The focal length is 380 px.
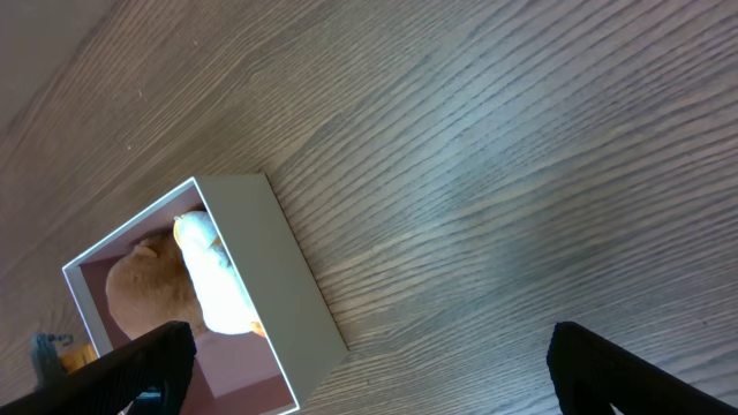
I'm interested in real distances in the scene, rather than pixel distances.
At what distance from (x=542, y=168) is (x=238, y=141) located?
280 millimetres

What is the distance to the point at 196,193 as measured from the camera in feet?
1.05

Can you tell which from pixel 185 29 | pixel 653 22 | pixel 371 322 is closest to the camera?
pixel 653 22

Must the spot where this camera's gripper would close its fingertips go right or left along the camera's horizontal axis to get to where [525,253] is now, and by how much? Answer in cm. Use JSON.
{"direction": "right", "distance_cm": 12.4}

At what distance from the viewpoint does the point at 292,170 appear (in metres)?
0.36

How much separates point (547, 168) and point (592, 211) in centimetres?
4.4

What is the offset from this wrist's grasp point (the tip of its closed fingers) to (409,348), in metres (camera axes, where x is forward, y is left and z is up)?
(0.238, -0.040, -0.092)

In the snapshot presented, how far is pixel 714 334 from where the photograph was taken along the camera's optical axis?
0.830 ft

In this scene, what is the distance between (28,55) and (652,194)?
2.276 ft

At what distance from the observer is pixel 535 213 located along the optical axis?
0.28 metres

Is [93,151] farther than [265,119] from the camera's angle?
Yes

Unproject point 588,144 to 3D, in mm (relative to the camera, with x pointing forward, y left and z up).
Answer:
(267, -161, 44)

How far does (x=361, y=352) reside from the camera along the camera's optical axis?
35.1 centimetres

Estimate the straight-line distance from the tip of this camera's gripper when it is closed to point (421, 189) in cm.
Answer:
23.0

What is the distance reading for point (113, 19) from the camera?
16.49 inches

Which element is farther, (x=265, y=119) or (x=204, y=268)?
(x=265, y=119)

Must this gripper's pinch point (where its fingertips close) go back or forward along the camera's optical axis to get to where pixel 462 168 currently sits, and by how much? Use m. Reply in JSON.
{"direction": "forward", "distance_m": 0.206}

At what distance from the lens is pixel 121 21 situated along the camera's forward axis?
0.41m

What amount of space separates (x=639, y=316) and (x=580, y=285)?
43mm

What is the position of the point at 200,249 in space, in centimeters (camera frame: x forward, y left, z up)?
(32.4, 14.4, -3.8)

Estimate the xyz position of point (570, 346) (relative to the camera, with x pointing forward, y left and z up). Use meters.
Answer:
(0.084, -0.046, -0.032)

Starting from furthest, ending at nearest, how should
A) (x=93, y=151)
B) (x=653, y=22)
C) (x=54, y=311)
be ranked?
(x=54, y=311) > (x=93, y=151) > (x=653, y=22)

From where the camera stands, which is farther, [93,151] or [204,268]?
[93,151]

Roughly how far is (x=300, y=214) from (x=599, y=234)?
0.25 meters

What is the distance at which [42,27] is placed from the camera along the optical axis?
46.1 centimetres

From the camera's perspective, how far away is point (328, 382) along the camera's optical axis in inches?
14.46

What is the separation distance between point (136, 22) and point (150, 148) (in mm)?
137
